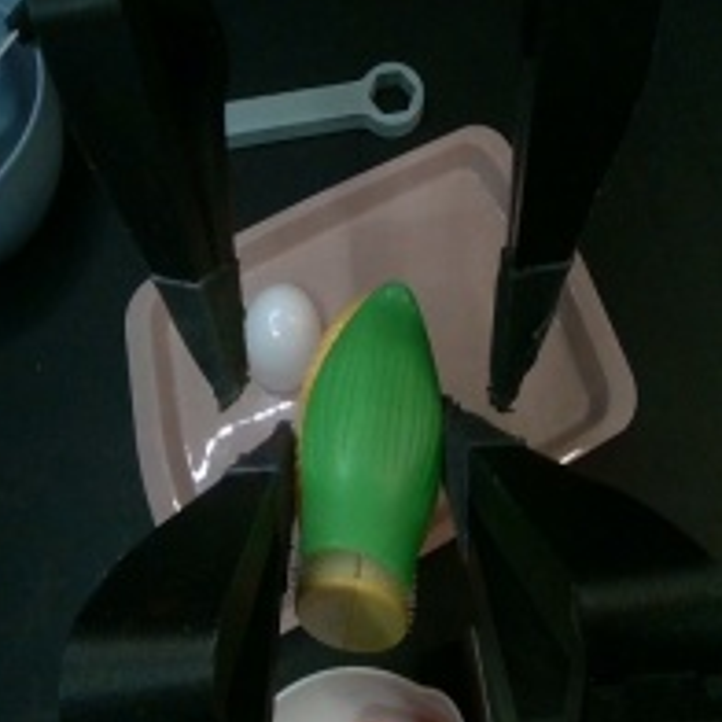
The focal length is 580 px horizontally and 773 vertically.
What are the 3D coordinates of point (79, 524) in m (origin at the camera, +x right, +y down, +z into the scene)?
(-0.123, 0.053, 0.245)

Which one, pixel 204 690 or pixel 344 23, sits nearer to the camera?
pixel 204 690

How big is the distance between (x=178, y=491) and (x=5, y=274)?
0.454ft

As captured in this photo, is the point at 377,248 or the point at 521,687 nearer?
the point at 521,687

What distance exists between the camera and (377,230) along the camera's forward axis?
292 mm

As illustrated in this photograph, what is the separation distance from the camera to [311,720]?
21.0cm

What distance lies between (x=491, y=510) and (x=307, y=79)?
0.893 feet

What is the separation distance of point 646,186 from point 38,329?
314 millimetres

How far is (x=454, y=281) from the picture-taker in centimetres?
28.1

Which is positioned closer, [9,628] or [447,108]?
[9,628]

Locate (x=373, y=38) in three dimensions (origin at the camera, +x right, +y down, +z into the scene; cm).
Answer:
(0.8, -14.4, 34.0)

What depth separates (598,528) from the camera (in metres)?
0.09

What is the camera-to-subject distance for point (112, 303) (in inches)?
11.08

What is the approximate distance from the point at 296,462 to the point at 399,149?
21.3cm

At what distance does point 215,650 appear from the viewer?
0.07m

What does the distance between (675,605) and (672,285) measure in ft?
0.79

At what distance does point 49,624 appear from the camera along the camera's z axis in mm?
232

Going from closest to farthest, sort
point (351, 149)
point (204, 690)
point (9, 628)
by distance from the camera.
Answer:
point (204, 690) → point (9, 628) → point (351, 149)

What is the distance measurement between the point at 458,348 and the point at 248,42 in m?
0.19

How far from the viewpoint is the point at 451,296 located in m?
0.28

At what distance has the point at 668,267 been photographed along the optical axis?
28.3cm

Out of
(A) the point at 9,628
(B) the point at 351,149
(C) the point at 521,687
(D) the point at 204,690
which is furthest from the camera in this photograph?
(B) the point at 351,149

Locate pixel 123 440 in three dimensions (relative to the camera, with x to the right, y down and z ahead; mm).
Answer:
(-108, 27, 258)
